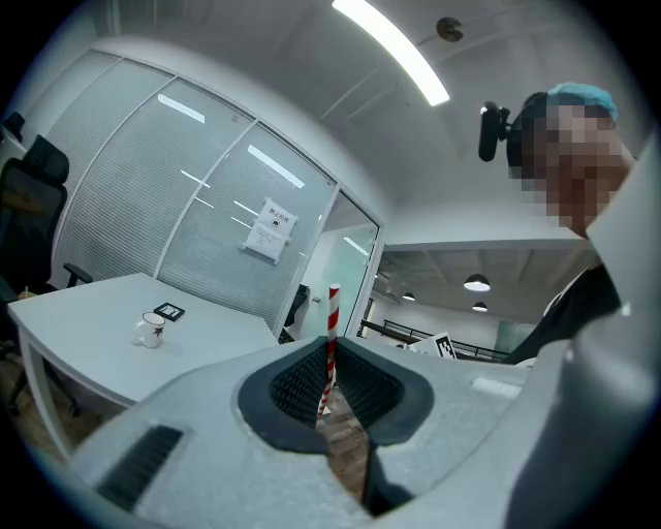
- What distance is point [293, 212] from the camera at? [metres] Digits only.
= 1.44
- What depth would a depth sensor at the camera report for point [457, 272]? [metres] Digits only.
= 3.86
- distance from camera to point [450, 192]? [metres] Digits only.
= 1.75
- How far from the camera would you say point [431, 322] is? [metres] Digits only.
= 5.08
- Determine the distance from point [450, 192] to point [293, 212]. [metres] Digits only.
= 2.11
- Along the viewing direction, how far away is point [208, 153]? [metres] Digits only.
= 0.93
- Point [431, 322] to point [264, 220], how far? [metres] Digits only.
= 6.35
